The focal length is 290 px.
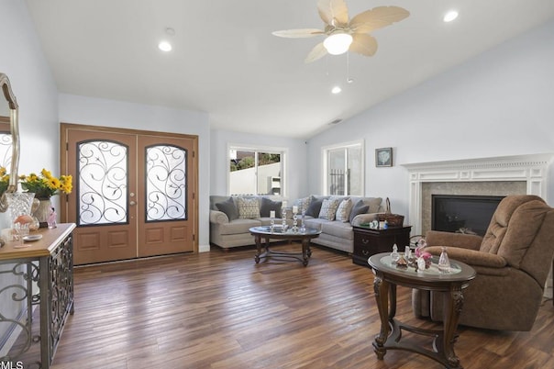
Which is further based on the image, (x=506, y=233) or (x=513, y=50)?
(x=513, y=50)

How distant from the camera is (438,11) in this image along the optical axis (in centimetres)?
317

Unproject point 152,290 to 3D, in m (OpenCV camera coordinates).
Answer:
(-1.42, 1.21, 3.30)

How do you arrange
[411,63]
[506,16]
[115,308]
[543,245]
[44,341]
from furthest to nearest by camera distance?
[411,63] → [506,16] → [115,308] → [543,245] → [44,341]

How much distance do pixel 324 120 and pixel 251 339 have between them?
4.81 m

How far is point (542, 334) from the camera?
7.73 feet

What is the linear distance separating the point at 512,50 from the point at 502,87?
0.45 meters

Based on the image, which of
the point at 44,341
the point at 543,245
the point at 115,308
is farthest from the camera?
the point at 115,308

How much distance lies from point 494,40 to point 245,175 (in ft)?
15.9

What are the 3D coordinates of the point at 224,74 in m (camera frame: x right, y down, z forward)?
(-0.74, -1.54, 4.10)

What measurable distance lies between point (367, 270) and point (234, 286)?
1.95 meters

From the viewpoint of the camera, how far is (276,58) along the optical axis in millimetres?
3815

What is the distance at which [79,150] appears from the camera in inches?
171

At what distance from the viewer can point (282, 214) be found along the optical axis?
19.0 ft

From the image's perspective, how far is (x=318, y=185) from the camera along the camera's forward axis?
7.00m

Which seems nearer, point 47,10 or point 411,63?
point 47,10

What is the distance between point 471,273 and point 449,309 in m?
0.28

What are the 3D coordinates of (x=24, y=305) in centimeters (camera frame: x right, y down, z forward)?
(-225, 107, 257)

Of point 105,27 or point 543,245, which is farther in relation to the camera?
point 105,27

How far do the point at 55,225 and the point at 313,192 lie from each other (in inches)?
213

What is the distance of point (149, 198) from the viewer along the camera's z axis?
4.82m

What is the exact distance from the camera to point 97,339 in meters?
2.27

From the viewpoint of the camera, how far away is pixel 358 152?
615 centimetres
